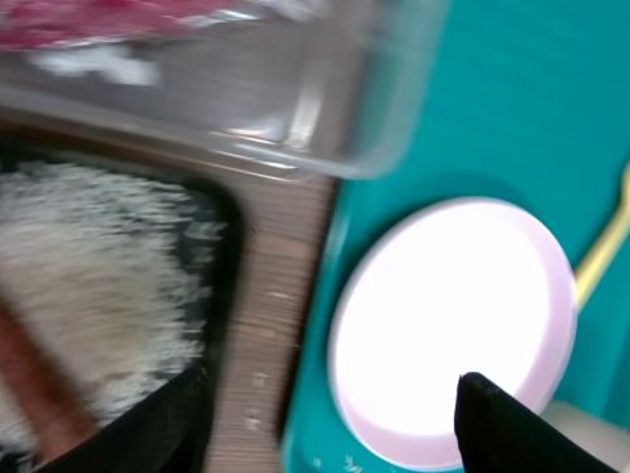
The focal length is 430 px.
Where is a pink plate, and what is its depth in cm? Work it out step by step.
Position in the image: (456, 308)
Edges: (338, 406), (564, 253)
Apparent span = √((564 - 338)² + (406 - 253)²) = 273 px
True span ≈ 18.6 cm
Depth = focal length · true span / apparent span = 430 · 18.6 / 273 = 29.3 cm
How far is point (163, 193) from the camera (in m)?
0.224
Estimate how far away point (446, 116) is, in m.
0.271
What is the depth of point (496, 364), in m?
0.315
